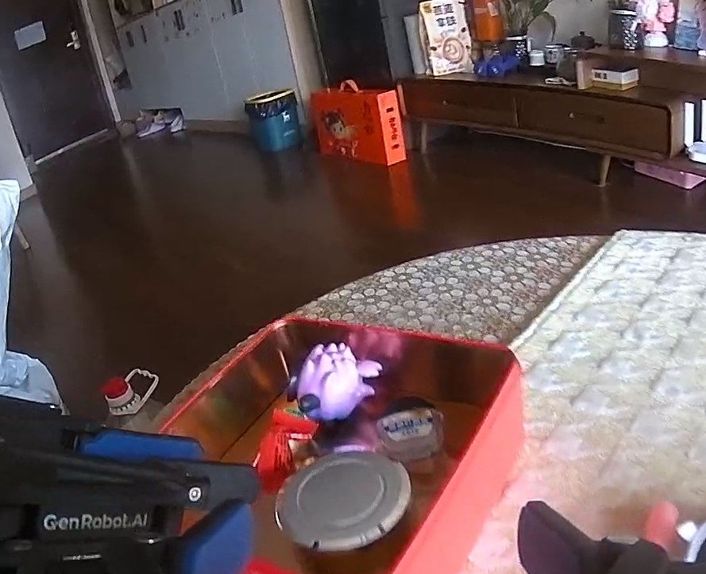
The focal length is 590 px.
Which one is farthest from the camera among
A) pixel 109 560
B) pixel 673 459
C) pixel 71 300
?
pixel 71 300

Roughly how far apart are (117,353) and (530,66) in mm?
1713

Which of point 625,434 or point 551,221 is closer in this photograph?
point 625,434

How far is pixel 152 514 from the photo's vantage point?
0.509ft

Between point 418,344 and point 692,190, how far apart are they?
5.858 ft

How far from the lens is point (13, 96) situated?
441.0 centimetres

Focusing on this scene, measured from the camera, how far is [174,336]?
161.0cm

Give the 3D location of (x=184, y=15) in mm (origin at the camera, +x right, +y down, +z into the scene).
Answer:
(-1086, -1775, 3432)

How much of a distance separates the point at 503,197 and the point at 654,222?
1.688 feet

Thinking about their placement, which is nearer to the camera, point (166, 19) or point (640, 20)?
point (640, 20)

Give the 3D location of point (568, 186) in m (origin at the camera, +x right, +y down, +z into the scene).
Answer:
(0.725, -0.361, 1.917)

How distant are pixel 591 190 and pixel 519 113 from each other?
36.8 cm

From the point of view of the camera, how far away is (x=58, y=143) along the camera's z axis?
474.9 cm

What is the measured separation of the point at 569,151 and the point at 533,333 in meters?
1.958

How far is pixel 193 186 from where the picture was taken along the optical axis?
279.5cm

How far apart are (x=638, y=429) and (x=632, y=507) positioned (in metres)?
0.063

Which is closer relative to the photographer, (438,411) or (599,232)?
(438,411)

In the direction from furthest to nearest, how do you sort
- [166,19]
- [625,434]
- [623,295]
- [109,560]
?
[166,19] > [623,295] > [625,434] > [109,560]

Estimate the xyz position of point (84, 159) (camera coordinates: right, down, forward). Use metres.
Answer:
(-2.141, -1.077, 4.340)

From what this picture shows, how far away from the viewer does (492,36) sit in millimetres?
2178

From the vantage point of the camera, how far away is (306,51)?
2.800 m

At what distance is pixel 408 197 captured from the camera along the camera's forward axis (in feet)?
6.783

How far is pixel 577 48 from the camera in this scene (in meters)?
1.786
